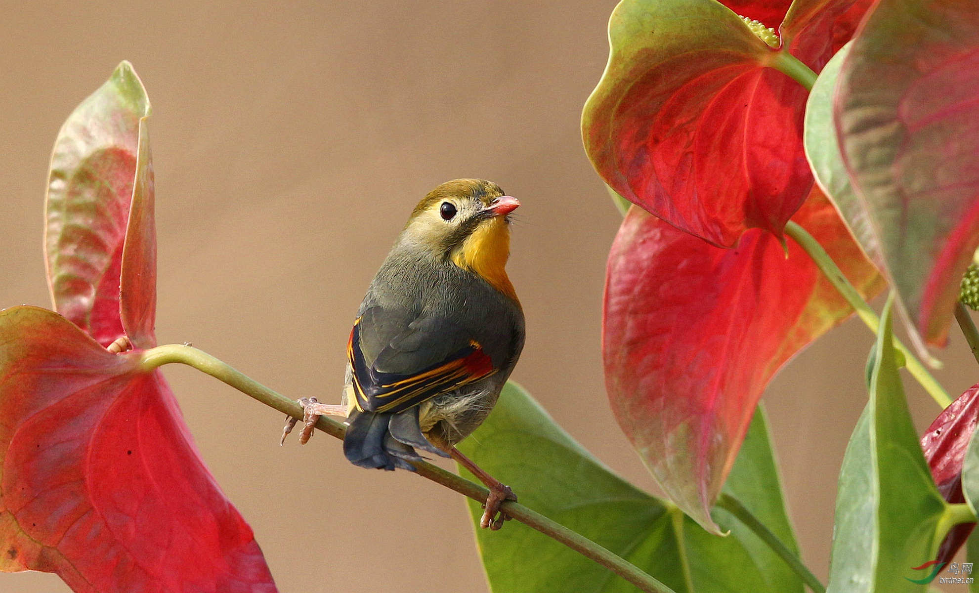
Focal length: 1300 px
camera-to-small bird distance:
42.1 centimeters
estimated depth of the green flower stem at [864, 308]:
38.0 centimeters
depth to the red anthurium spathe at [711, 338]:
40.5 centimeters
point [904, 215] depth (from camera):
26.8 centimeters
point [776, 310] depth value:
42.0 centimeters
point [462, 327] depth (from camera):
43.1 centimeters
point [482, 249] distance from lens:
47.2 centimeters
